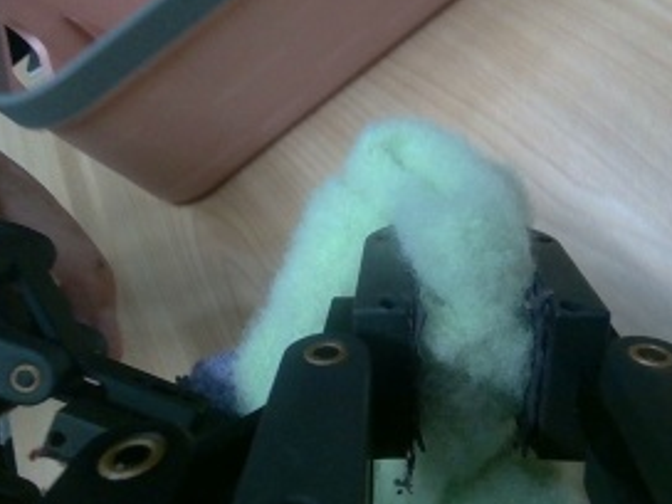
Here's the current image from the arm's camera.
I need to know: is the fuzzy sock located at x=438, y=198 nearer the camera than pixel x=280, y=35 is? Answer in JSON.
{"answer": true}

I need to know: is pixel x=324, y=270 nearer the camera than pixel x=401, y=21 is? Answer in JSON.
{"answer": true}

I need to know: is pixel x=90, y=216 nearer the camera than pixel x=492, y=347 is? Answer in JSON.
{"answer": false}

